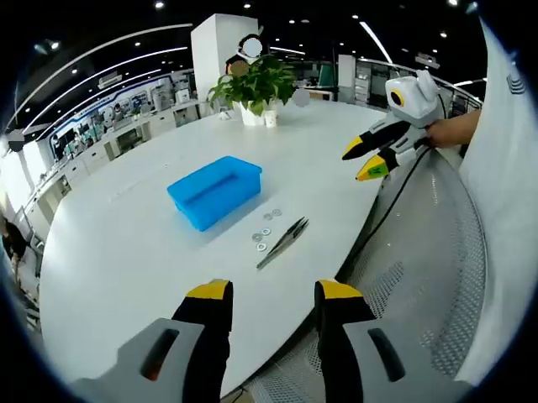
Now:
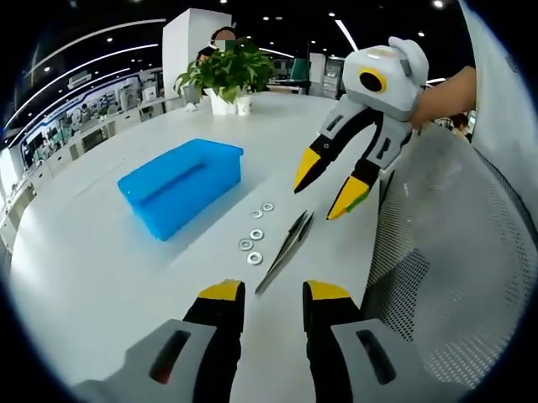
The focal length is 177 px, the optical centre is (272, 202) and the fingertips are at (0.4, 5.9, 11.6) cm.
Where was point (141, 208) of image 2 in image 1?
[186, 207]
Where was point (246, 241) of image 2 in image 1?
[258, 235]
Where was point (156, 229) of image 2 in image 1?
[197, 223]
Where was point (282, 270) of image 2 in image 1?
[278, 255]
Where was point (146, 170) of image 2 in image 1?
[190, 179]
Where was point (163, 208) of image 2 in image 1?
[203, 208]
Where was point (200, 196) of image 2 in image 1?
[230, 200]
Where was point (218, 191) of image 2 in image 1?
[243, 198]
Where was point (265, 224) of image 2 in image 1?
[272, 225]
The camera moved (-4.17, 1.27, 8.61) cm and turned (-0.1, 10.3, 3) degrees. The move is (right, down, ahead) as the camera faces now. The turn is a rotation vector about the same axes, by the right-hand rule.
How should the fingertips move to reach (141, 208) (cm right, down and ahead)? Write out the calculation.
In image 1: (186, 207)
Lens distortion: too large to triangulate
Depth ≈ 14.2 cm
Right of the camera ≈ -13.0 cm
Down from the camera ≈ 0.7 cm
From the fingertips = (right, down, depth) - fingertips = (-13.0, 0.7, 14.2) - (0.4, 5.9, 11.6) = (-13.4, -5.2, 2.6) cm
If I closed now, would that point be between the fingertips? no
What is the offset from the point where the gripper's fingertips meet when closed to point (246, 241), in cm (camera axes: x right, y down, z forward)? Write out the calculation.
In image 1: (258, 235)
Lens distortion: small
Without the rotation = (258, 235) rotated by (0.1, -10.3, -3) degrees = (227, 237)
Parallax in x = 227 - 246 = -19 px
Pixels from centre = 227 - 272 = -45 px
Depth = (focal length · move right - pixels from centre · move ahead) / parallax = (177 · (-4.17) - (-45) · 8.61) / (-19) = (-738.09 - (-387.45)) / (-19) = -350.64 / (-19) = 18.5 cm
Right of the camera = (x - centre x) · depth / focal length = (246 - 272) · 18.5 / 177 = -2.7 cm
Down from the camera = (y - centre y) · depth / focal length = (241 - 202) · 18.5 / 177 = 4.1 cm
From the fingertips = (right, down, depth) - fingertips = (-2.7, 4.1, 18.5) - (0.4, 5.9, 11.6) = (-3.1, -1.8, 6.9) cm
If I closed now, would that point be between the fingertips? no
